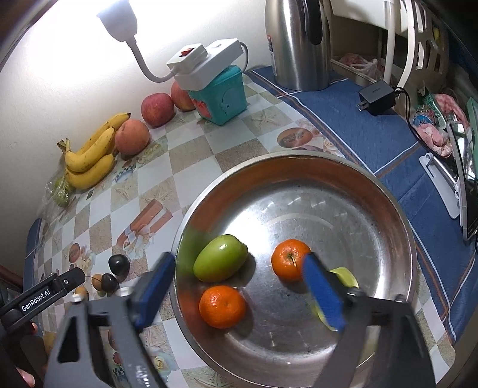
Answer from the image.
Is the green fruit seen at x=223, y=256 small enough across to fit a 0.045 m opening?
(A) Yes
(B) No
A
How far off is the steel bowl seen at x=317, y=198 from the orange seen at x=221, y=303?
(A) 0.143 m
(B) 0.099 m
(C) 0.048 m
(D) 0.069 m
A
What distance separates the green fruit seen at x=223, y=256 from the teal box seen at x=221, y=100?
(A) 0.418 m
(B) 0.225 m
B
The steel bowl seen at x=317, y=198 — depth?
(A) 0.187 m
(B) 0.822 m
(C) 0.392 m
A
